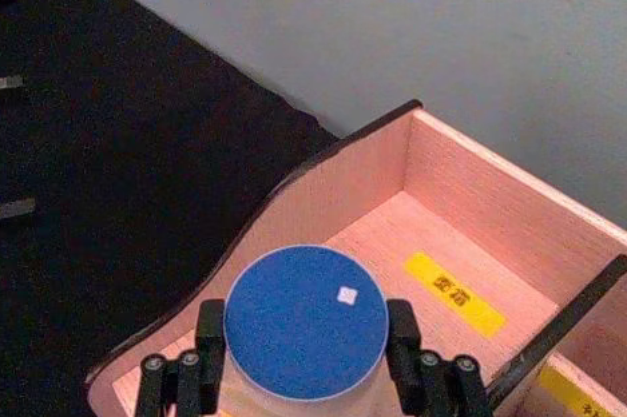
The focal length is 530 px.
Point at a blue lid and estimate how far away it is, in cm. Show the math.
Location: (306, 316)
Endpoints: (225, 323), (387, 323)
Span in pixels = 387 - 225 = 162 px
Actual span ≈ 4.6 cm
Depth = focal length * actual span / span in pixels = 530 * 4.6 / 162 = 15.0 cm
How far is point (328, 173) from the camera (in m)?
0.235
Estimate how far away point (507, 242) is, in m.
0.237
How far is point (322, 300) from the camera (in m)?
0.152
